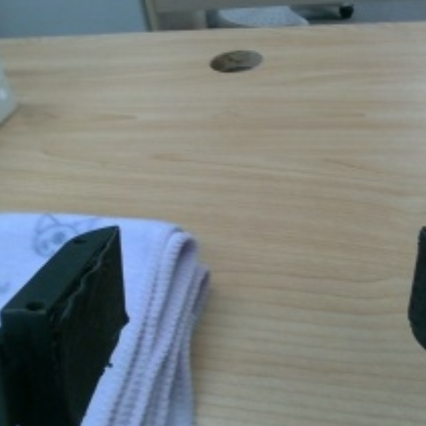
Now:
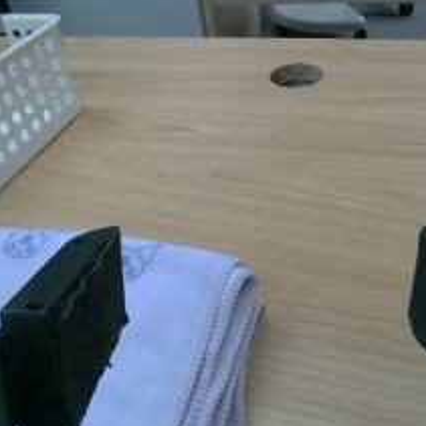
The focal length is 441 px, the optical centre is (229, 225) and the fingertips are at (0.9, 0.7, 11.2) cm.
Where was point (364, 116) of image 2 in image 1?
[303, 94]
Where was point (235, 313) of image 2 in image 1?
[175, 278]
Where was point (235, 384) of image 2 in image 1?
[179, 348]
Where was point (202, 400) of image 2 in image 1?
[145, 366]
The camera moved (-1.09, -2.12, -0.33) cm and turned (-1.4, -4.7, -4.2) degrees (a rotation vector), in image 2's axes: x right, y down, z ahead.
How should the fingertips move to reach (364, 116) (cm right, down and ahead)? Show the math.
In image 1: (303, 94)
Lens distortion: small
With the camera's turn undone = (303, 94) rotated by (1.4, 4.7, 4.2) degrees = (352, 87)
Disparity in y = 87 - 116 = -29 px
Pixels from centre = 87 - 225 = -138 px
Depth = (focal length × move down - pixels from centre × move ahead) / disparity = (441 × (-2.12) - (-138) × (-0.33)) / (-29) = (-934.92 - 45.54) / (-29) = -980.46 / (-29) = 33.8 cm
Right of the camera = (x - centre x) × depth / focal length = (364 - 229) × 33.8 / 441 = 10.3 cm
Down from the camera = (y - centre y) × depth / focal length = (116 - 225) × 33.8 / 441 = -8.4 cm
From the fingertips = (right, down, depth) - fingertips = (10.3, -8.4, 33.8) - (0.9, 0.7, 11.2) = (9.4, -9.1, 22.6) cm
Would closing now pinch that exact spot? no
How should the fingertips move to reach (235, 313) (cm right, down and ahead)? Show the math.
In image 1: (175, 278)
Lens distortion: small
With the camera's turn undone = (175, 278) rotated by (1.4, 4.7, 4.2) degrees = (208, 264)
Disparity in y = 264 - 313 = -49 px
Pixels from centre = 264 - 225 = 39 px
Depth = (focal length × move down - pixels from centre × move ahead) / disparity = (441 × (-2.12) - 39 × (-0.33)) / (-49) = (-934.92 - (-12.87)) / (-49) = -922.05 / (-49) = 18.8 cm
Right of the camera = (x - centre x) × depth / focal length = (235 - 229) × 18.8 / 441 = 0.3 cm
Down from the camera = (y - centre y) × depth / focal length = (313 - 225) × 18.8 / 441 = 3.8 cm
From the fingertips = (right, down, depth) - fingertips = (0.3, 3.8, 18.8) - (0.9, 0.7, 11.2) = (-0.6, 3.1, 7.6) cm
Would closing now pinch that exact spot? no
